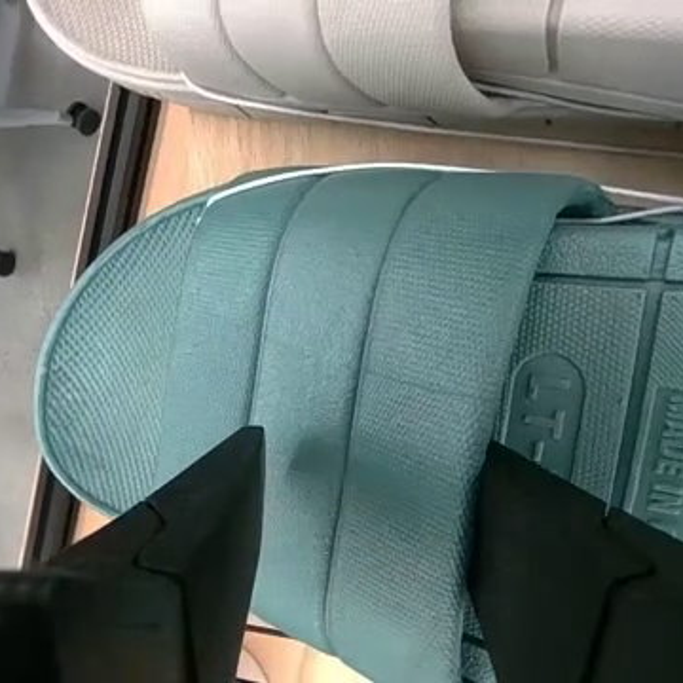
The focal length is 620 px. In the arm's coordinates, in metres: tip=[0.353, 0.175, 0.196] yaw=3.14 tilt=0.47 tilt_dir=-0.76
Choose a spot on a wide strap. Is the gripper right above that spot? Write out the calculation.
Wide strap: pixel (376, 325)
Spot straight below the gripper: (360, 454)
Error right in the picture ~ 0.006 m
Error up in the picture ~ 0.023 m
Picture right, in the arm's axes = (cos(yaw), sin(yaw)) = (cos(3.14), sin(3.14)) = (-1.000, 0.002)
Picture up, in the arm's axes = (-sin(yaw), cos(yaw)) = (-0.002, -1.000)
Move = error right * picture right + error up * picture up = 0.006 * (-1.000, 0.002) + 0.023 * (-0.002, -1.000) = (-0.006, -0.023) m
New position = tip + move = (0.353, 0.175) + (-0.006, -0.023) = (0.347, 0.152) m
Length of the move = sqrt((-0.006)**2 + (-0.023)**2) = 0.024 m
Lined up (within 0.02 m)? 0.024 >= 0.02, so no
